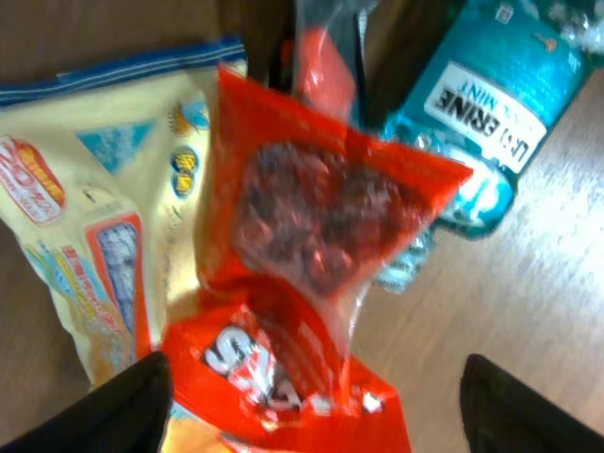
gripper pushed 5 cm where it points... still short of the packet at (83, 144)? Yep
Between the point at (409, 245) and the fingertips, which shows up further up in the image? The point at (409, 245)
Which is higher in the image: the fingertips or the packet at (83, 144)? The packet at (83, 144)
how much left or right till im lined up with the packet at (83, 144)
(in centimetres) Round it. 10 cm left
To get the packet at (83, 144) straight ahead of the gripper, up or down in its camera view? Up
